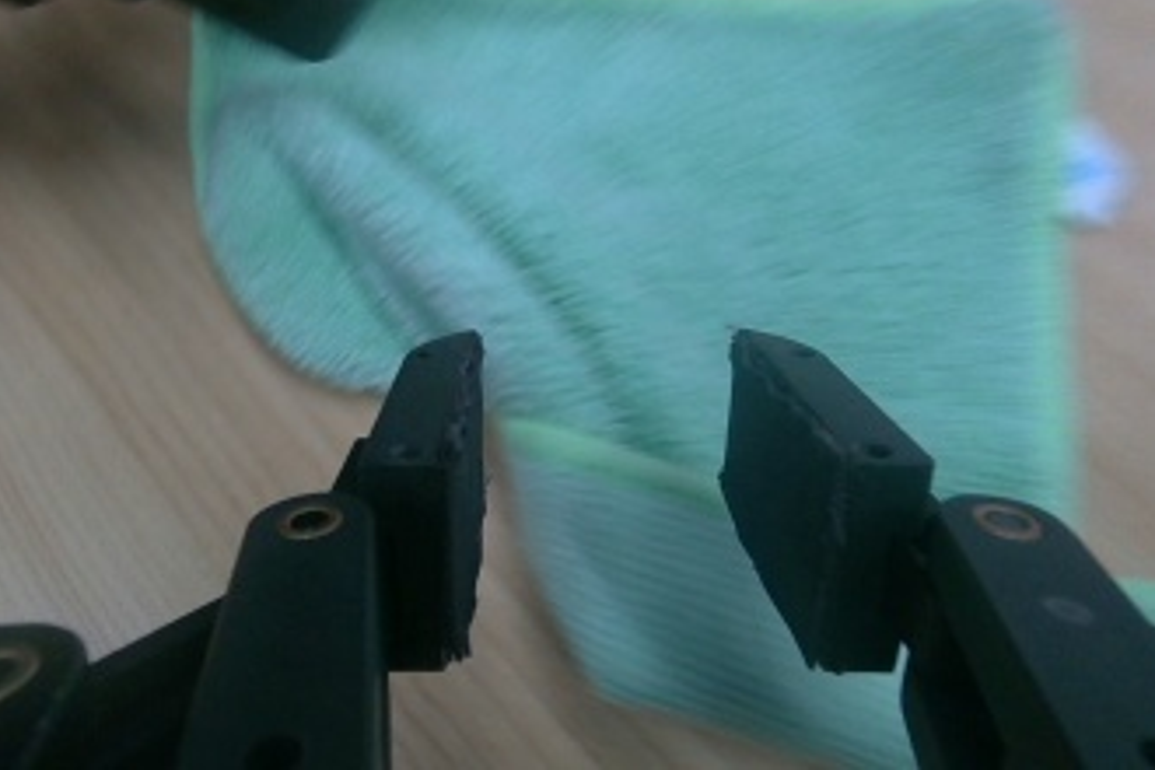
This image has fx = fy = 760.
**Question:** 27 mm wide hole, the small white tag pass or not
(Y/N)
**Answer:** Y.

**Question:** From the camera, how far is the cloth (mm)? A rough figure will do.
**Answer:** 205

